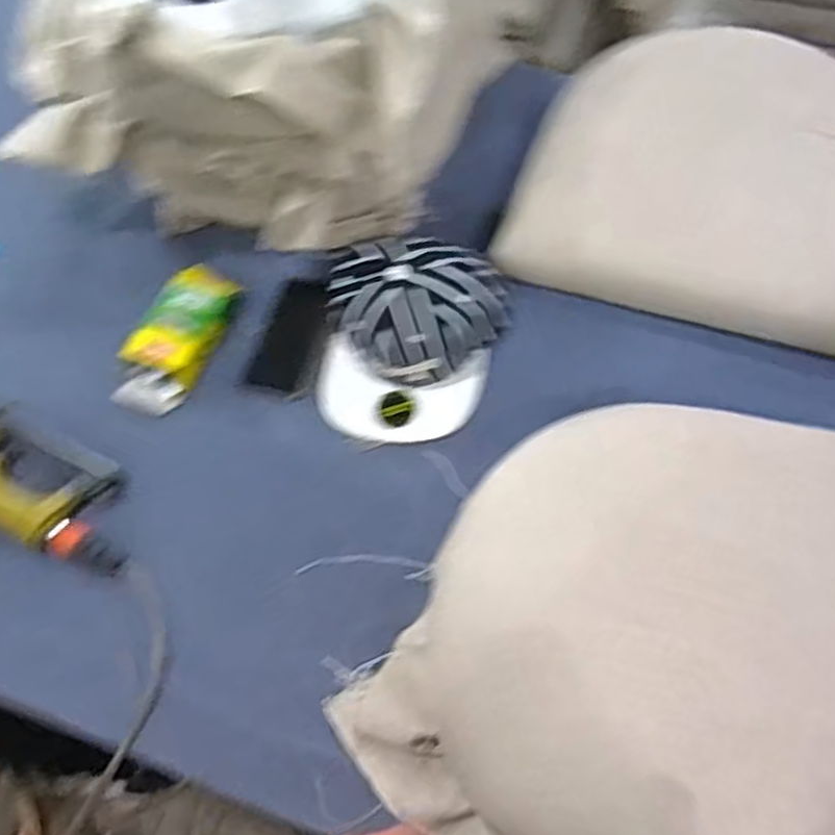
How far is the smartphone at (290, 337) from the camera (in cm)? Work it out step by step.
Edge pixels: (309, 278), (272, 394)
Physical span across the view ≈ 14.5 cm
Apparent span = sqrt((309 - 272)^2 + (394 - 278)^2) = 122 px
Focal length ≈ 770 px
Depth = focal length * physical span / apparent span = 770 * 14.5 / 122 = 91.5 cm
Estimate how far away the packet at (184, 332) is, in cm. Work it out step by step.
Edge pixels: (213, 271), (130, 410)
Physical span across the view ≈ 19.0 cm
Apparent span = sqrt((213 - 130)^2 + (410 - 271)^2) = 162 px
Depth = focal length * physical span / apparent span = 770 * 19.0 / 162 = 90.3 cm
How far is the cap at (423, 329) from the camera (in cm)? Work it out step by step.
Edge pixels: (411, 237), (411, 444)
Physical span across the view ≈ 23.0 cm
Apparent span = 444 - 237 = 207 px
Depth = focal length * physical span / apparent span = 770 * 23.0 / 207 = 85.6 cm
